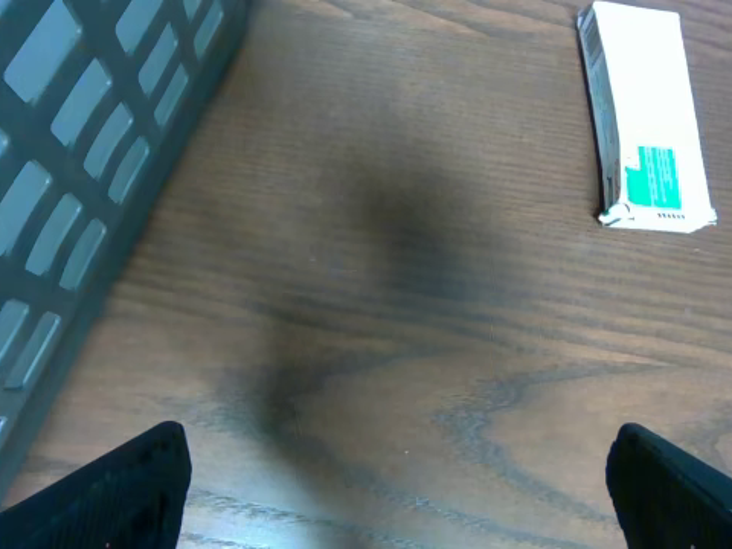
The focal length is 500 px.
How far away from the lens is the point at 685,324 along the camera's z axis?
0.235 meters

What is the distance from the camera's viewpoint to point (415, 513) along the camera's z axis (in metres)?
0.208

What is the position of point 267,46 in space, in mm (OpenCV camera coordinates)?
(-52, -122, 267)

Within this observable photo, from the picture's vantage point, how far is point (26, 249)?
148 millimetres

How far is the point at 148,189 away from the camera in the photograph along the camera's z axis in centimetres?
21.8

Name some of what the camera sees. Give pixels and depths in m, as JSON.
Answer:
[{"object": "white-and-green box", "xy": [650, 113], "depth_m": 0.239}]

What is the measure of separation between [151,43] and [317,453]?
0.169m

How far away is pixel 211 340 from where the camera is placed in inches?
8.74

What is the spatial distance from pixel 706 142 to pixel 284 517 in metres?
0.290

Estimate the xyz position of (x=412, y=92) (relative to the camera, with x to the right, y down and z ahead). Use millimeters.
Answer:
(25, -97, 263)

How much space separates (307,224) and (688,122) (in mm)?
197

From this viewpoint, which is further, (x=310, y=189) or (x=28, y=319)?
(x=310, y=189)

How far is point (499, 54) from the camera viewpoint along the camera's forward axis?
27.4 cm

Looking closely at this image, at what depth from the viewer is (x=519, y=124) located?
0.857 ft

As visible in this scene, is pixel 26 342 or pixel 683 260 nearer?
pixel 26 342

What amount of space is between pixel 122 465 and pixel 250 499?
0.143 m

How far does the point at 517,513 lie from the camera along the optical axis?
20.9 cm

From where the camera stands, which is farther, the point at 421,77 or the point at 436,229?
the point at 421,77
